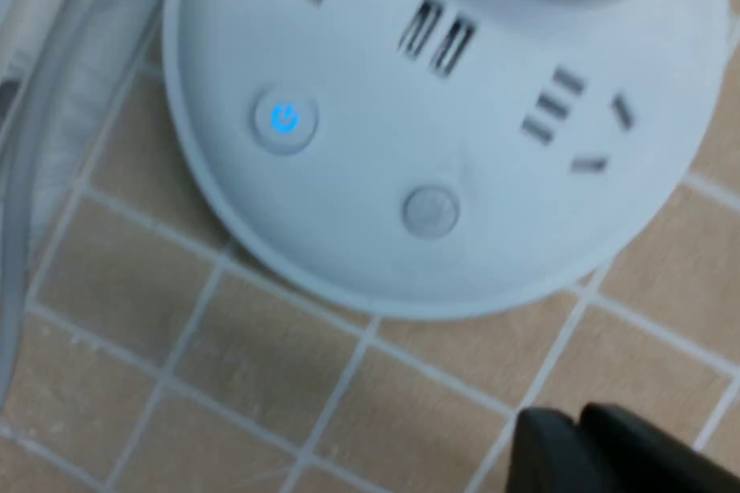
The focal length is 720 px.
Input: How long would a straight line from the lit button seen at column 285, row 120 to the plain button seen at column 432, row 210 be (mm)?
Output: About 42 mm
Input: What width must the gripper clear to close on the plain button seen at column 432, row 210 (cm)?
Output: About 1.3 cm
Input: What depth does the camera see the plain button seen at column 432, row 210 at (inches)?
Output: About 6.9 in
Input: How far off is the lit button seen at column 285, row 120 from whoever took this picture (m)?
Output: About 0.175 m
